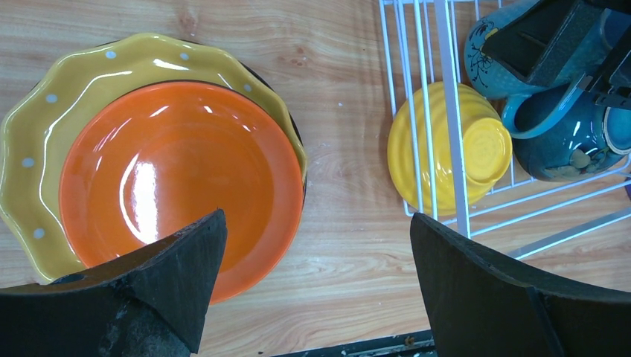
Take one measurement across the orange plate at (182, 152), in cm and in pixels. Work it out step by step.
Real size ≈ 15.0 cm
Edge pixels: (69, 152), (299, 218)
Apparent size = sqrt((299 - 69)^2 + (218 - 152)^2) = 239 px
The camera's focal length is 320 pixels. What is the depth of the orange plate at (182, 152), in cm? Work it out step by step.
Depth = focal length * real size / apparent size = 320 * 15.0 / 239 = 20.1 cm
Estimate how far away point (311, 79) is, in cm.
28.6
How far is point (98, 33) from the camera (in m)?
0.231
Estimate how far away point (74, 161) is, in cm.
18.9
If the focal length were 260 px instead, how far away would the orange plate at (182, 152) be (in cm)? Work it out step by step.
Depth = focal length * real size / apparent size = 260 * 15.0 / 239 = 16.3 cm
